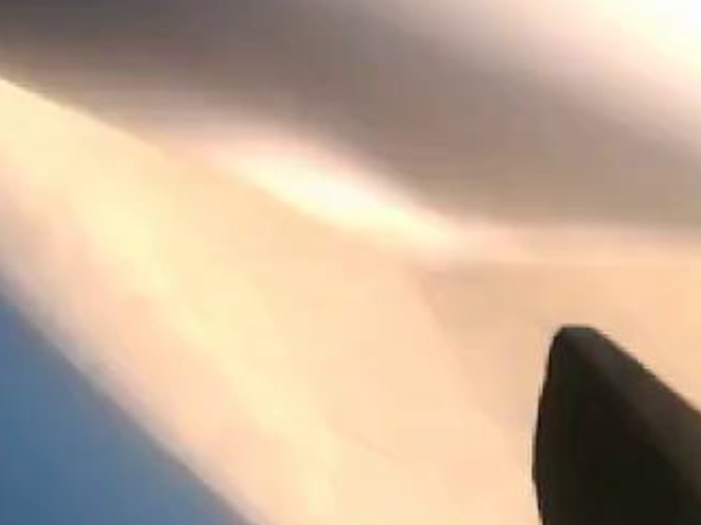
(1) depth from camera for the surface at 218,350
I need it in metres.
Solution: The camera is 0.242 m from the surface at 218,350.
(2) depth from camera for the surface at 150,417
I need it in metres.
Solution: Around 0.245 m.
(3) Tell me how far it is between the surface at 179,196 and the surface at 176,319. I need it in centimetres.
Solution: My estimate is 2.8 cm.
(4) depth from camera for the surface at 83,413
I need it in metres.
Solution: Somewhere near 0.249 m.
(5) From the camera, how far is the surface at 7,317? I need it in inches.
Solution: Roughly 10.0 in from the viewpoint.
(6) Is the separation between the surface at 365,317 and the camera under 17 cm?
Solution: Nope
